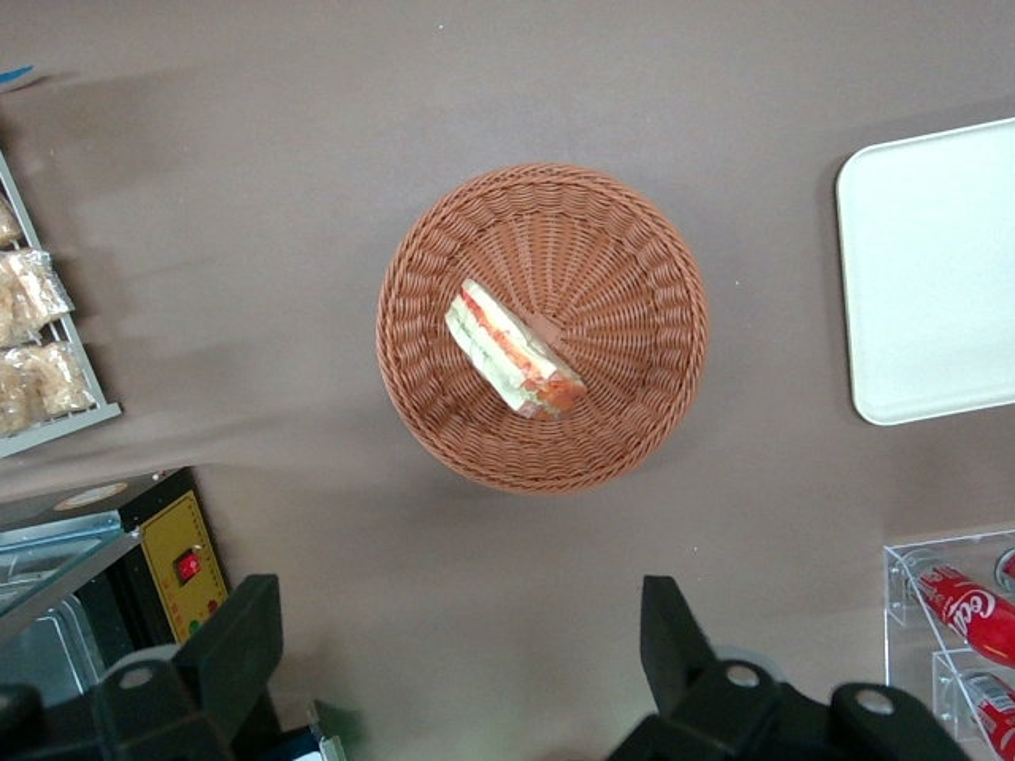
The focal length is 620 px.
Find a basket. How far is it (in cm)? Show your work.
Location: (636, 238)
Endpoints: (376, 328), (708, 328)
Span in the image = 708 - 376 = 332 px
Real span ~ 29.2 cm
Depth = focal length * real span / span in the image = 620 * 29.2 / 332 = 54.5 cm
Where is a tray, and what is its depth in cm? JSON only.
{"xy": [930, 268], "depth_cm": 57.5}
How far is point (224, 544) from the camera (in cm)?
64.9
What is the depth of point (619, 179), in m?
0.56
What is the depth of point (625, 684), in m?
0.68
